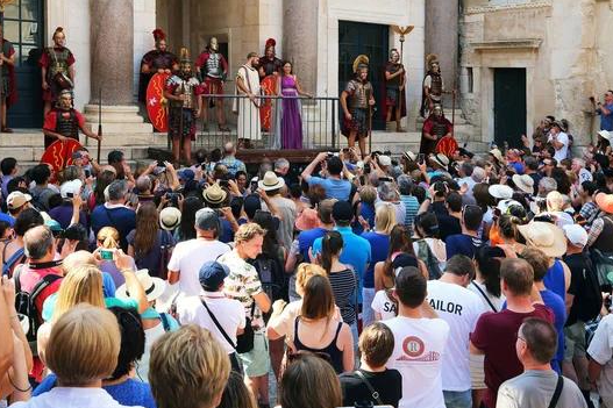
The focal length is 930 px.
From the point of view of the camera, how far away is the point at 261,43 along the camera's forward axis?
18.4 meters

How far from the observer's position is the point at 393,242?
6.70 meters

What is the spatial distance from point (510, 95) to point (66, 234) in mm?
16225

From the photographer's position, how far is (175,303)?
5899 millimetres

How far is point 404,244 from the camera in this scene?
6.69 metres

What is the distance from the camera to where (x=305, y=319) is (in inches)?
202

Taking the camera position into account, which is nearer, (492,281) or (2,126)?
(492,281)

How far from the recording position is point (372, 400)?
423 cm

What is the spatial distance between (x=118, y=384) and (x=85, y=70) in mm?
13367

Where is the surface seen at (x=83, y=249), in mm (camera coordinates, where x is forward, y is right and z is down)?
(6174, -1477, 300)

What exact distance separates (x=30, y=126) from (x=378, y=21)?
810 cm

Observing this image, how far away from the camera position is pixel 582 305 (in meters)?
6.72

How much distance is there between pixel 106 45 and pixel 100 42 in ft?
0.39

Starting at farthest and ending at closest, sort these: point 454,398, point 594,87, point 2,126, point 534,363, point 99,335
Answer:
point 594,87, point 2,126, point 454,398, point 534,363, point 99,335

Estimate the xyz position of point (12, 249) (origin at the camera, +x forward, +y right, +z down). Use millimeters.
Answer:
(6326, -1996, 308)

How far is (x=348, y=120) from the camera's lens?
17.6 meters

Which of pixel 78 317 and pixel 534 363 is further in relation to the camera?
pixel 534 363

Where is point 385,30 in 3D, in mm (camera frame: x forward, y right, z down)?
(21004, 1780, -3900)

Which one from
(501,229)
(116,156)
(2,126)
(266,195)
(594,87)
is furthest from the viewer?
(594,87)

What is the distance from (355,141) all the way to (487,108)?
4.44 meters

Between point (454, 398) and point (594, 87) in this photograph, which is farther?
point (594, 87)

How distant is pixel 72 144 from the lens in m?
13.2

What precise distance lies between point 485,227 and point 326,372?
5.52 m
